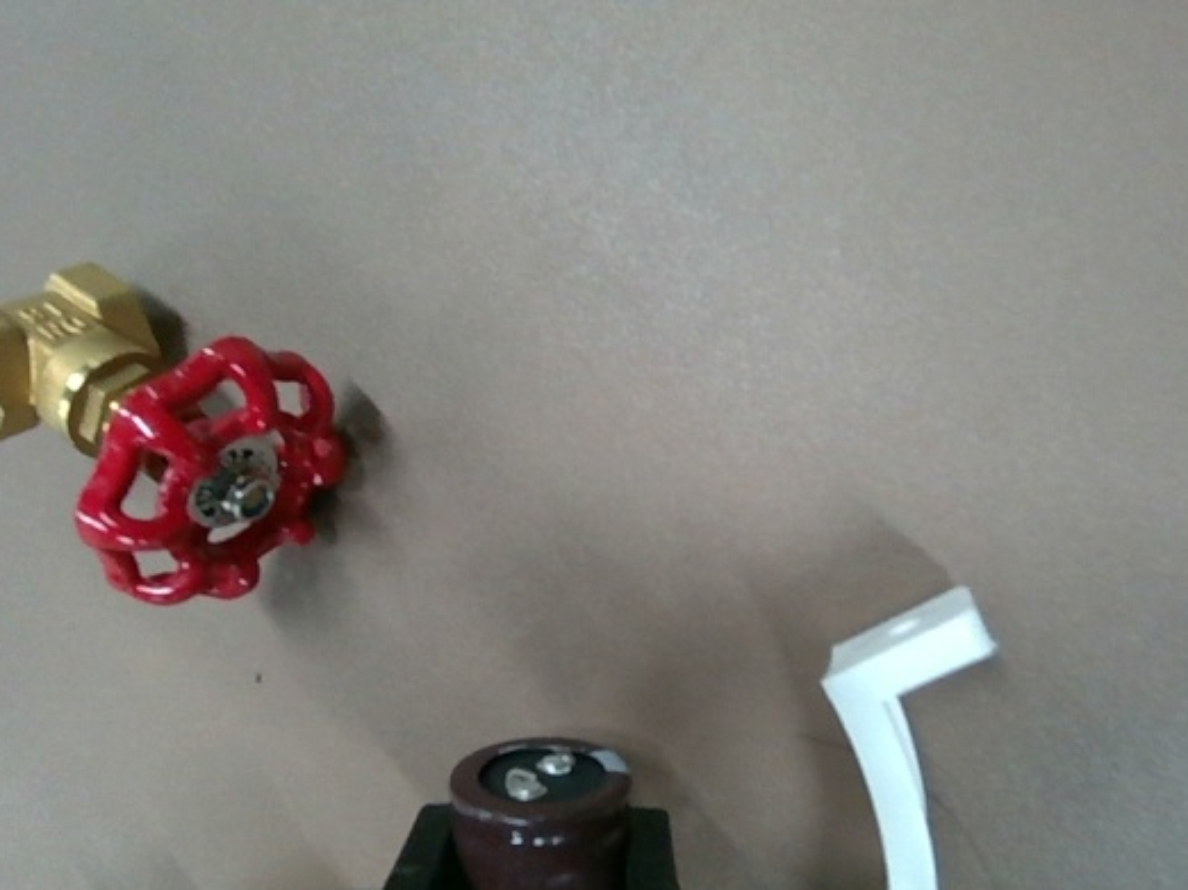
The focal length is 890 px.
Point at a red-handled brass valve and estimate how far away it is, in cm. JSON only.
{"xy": [228, 472], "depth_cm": 15.1}
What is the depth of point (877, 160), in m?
0.149
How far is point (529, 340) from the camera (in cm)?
16.8
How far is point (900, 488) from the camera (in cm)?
15.4
